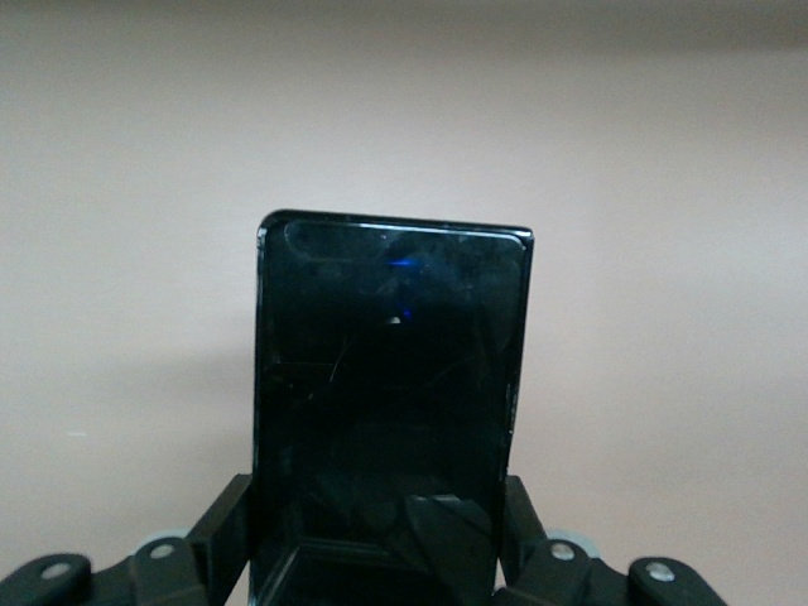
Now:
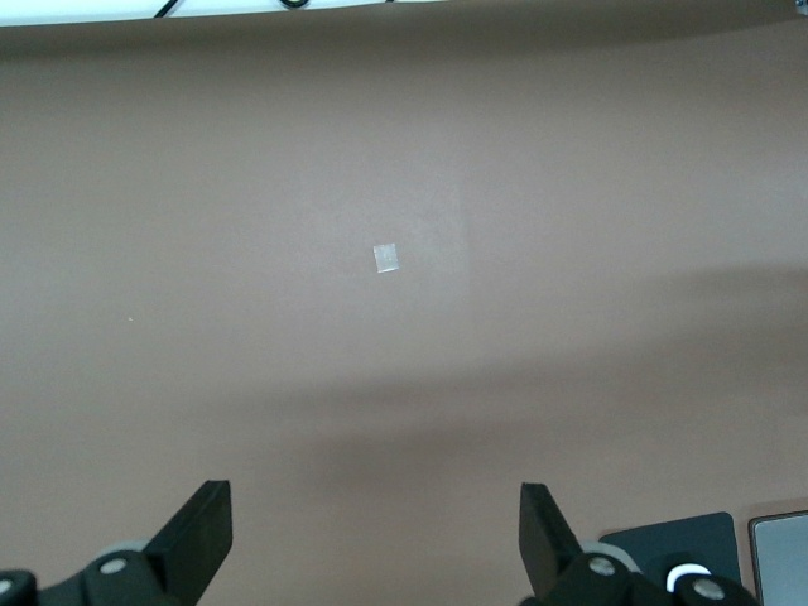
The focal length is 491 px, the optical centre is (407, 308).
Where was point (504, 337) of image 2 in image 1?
[635, 451]
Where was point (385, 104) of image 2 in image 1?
[481, 113]
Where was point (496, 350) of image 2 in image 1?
[624, 469]
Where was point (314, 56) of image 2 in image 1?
[379, 34]
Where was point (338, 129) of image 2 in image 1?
[412, 146]
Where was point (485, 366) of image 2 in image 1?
[609, 493]
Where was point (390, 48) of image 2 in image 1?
[489, 32]
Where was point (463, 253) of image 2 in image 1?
[584, 332]
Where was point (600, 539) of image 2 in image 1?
out of view
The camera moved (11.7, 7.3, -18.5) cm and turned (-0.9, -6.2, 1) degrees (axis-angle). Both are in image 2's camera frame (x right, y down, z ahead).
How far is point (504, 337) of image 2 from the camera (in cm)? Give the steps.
Same point in image 1: (635, 451)
Lens distortion: small
Corrected for the turn = (635, 451) rotated by (0.9, 6.2, -1) degrees = (705, 446)
Shift in x = 705 − 504 = 201 px
Pixels from centre = 705 − 407 = 298 px
Depth = (focal length × move right − pixels from centre × move ahead) / shift = (491 × 11.7 − 298 × (-18.5)) / 201 = (5744.7 − (-5513)) / 201 = 11257.7 / 201 = 56.0 cm
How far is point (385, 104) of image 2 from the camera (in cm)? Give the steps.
Same point in image 1: (481, 113)
Lens distortion: small
Corrected for the turn = (481, 113) rotated by (0.9, 6.2, -1) degrees = (534, 98)
Shift in x = 534 − 385 = 149 px
Pixels from centre = 534 − 407 = 127 px
Depth = (focal length × move right − pixels from centre × move ahead) / shift = (491 × 11.7 − 127 × (-18.5)) / 149 = (5744.7 − (-2349.5)) / 149 = 8094.2 / 149 = 54.3 cm
